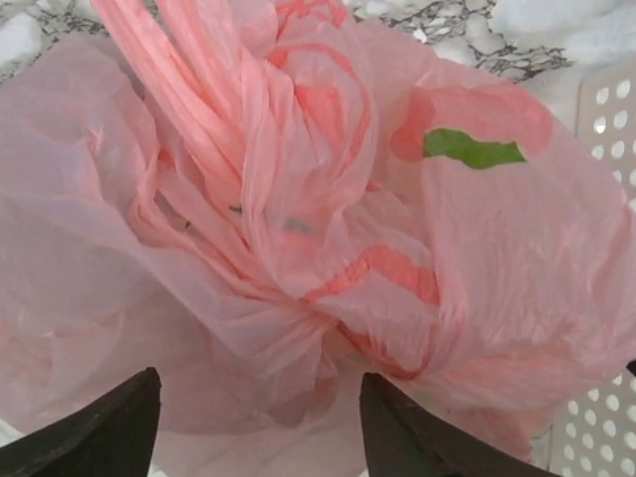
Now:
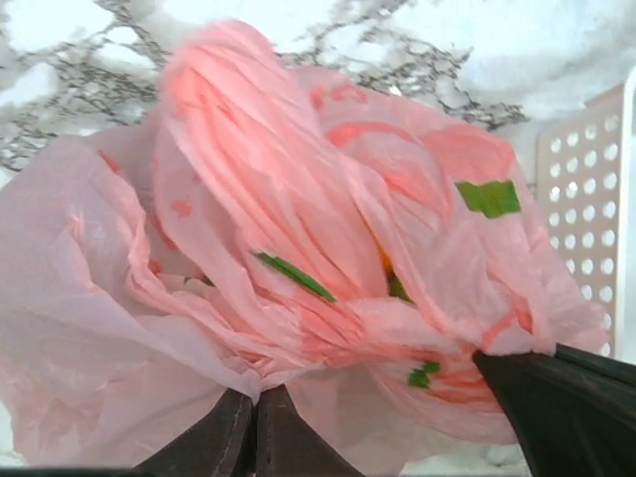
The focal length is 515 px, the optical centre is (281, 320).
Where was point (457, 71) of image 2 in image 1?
[491, 9]
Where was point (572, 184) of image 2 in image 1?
[619, 142]
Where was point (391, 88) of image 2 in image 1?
[415, 32]
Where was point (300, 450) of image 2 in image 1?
on the gripper
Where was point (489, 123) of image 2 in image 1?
[526, 70]
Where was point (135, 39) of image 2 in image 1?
out of view
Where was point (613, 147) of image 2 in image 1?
out of view
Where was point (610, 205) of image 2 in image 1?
out of view
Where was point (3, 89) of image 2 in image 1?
out of view
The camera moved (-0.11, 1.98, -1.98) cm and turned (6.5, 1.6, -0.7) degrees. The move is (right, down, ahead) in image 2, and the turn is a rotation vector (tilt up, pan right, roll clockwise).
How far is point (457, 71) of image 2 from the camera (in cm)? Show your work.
In image 1: (491, 9)
Lens distortion: small
With the camera's turn undone = (491, 9) rotated by (-6.5, -1.6, 0.7) degrees = (466, 89)
Shift in y = 89 - 71 = 18 px
Pixels from centre = 89 - 320 = -231 px
Depth = (focal length * move down - pixels from centre * move ahead) / shift = (515 * 1.98 - (-231) * (-1.98)) / 18 = (1019.7 - 457.38) / 18 = 562.32 / 18 = 31.2 cm
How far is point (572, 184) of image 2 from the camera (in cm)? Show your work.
In image 1: (619, 142)
Lens distortion: small
With the camera's turn undone = (619, 142) rotated by (-6.5, -1.6, 0.7) degrees = (590, 211)
Shift in y = 211 - 184 = 27 px
Pixels from centre = 211 - 320 = -109 px
Depth = (focal length * move down - pixels from centre * move ahead) / shift = (515 * 1.98 - (-109) * (-1.98)) / 27 = (1019.7 - 215.82) / 27 = 803.88 / 27 = 29.8 cm
